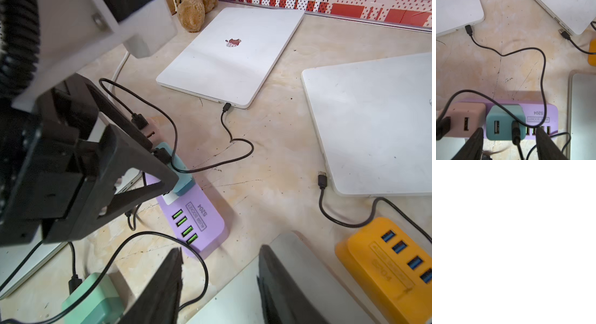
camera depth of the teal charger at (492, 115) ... 9.2 cm
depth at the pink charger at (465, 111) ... 8.9 cm
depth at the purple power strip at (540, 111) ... 14.5 cm
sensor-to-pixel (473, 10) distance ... 15.4 cm
